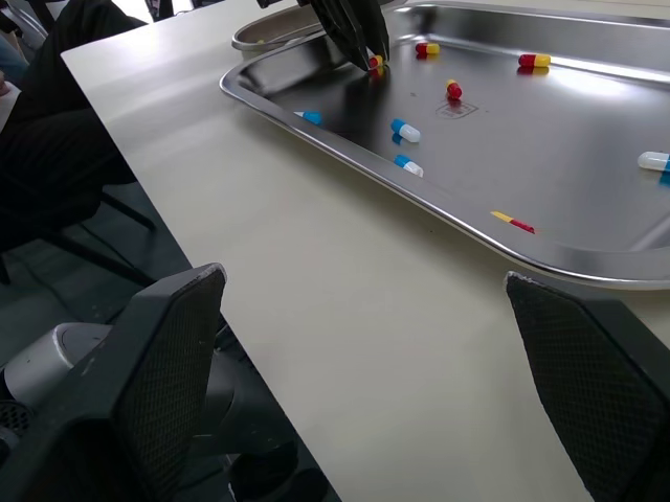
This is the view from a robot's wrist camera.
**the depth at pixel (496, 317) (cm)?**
It's roughly 13.8 centimeters from the lens.

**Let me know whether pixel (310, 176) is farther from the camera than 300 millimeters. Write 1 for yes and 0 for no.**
0

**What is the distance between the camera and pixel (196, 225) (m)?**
Its depth is about 0.208 meters.

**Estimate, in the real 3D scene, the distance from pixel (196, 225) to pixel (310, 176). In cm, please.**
That's roughly 6.6 centimeters.

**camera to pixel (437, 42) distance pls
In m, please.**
Estimated at 0.350 meters.

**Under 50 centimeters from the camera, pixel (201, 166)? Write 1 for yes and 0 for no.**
1

